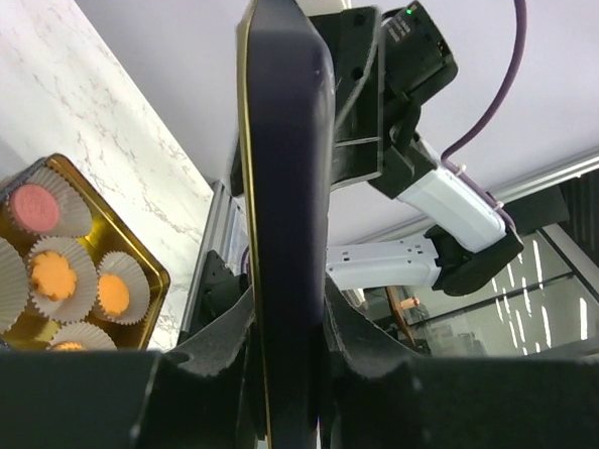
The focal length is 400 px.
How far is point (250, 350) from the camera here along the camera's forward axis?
0.077 metres

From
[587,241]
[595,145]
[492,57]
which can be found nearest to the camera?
[492,57]

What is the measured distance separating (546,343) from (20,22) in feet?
13.827

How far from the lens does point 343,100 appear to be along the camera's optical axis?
0.730ft

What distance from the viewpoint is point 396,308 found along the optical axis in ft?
9.474

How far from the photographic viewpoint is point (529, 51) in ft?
2.182

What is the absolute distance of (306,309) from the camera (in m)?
0.087

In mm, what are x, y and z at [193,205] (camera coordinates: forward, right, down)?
(661, -178, -32)

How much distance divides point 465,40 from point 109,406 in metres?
0.758

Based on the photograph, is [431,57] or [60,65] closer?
[431,57]

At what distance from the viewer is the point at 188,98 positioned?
0.702 m

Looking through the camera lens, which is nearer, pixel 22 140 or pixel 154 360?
pixel 154 360

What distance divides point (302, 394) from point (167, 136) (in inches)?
25.32

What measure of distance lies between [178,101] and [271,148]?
0.700m

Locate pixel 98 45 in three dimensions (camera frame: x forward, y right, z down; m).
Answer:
(0.574, -0.295, -0.262)

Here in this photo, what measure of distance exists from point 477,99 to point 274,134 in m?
0.757

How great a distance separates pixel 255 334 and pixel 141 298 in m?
0.357

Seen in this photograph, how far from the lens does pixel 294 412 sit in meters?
0.100

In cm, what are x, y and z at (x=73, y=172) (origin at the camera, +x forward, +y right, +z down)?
(35.5, -20.6, -4.8)

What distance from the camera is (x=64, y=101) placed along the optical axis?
458mm

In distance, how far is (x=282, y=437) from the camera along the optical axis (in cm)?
10.4

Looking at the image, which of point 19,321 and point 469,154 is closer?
point 19,321

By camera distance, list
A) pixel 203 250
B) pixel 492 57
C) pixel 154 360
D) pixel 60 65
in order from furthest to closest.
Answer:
pixel 492 57
pixel 203 250
pixel 60 65
pixel 154 360
